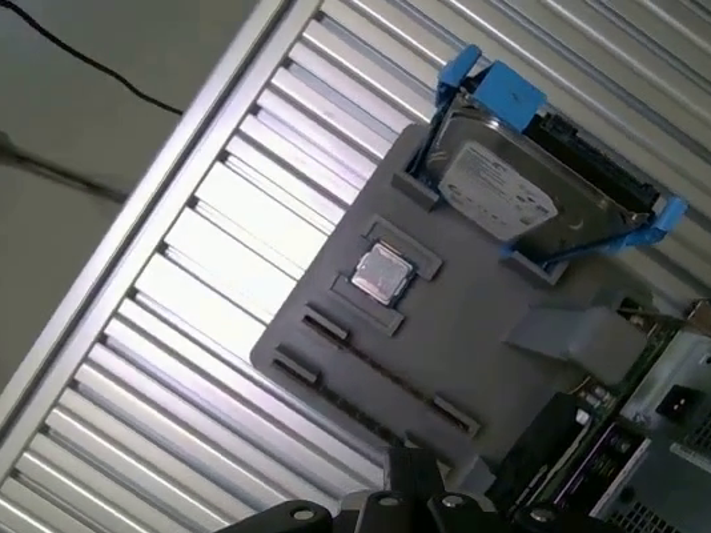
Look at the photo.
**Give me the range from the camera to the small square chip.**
0.357 m

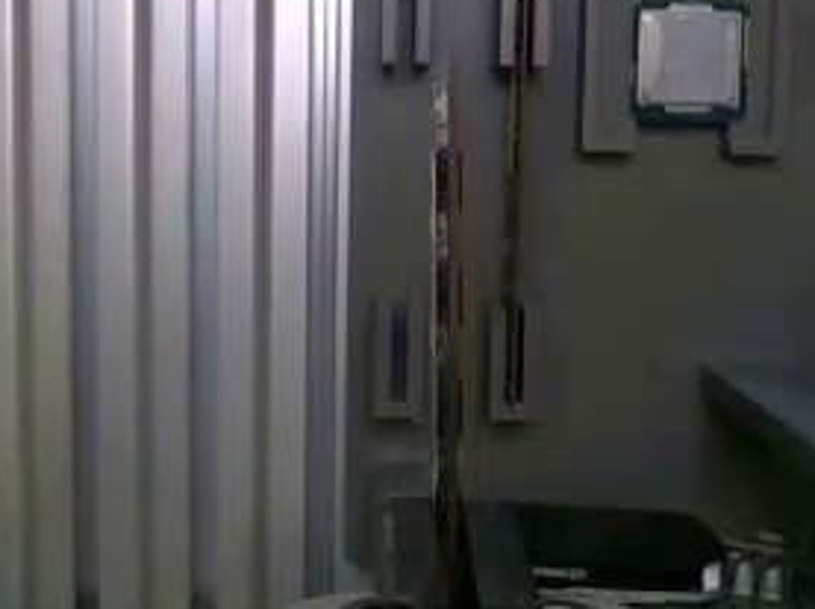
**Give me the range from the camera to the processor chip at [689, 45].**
0.358 m

